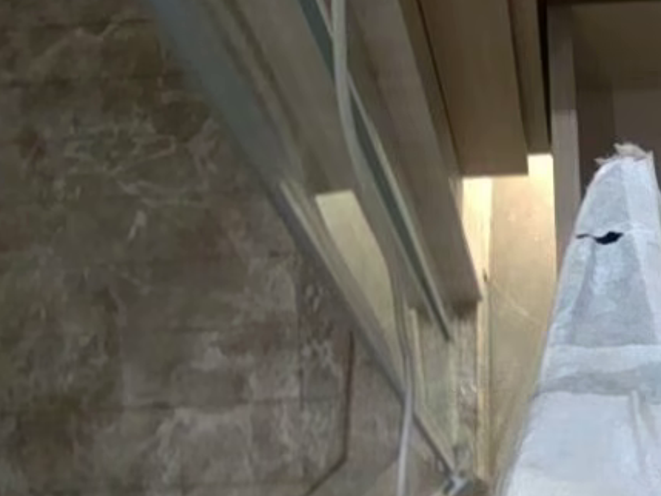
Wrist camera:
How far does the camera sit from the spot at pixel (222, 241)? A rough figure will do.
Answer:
95cm
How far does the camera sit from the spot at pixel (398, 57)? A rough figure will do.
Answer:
57cm
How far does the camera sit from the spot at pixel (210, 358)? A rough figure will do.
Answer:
91cm
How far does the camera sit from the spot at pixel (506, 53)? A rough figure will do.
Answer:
63cm
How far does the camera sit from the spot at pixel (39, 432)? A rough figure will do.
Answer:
90cm
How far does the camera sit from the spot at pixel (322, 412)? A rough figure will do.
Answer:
87cm
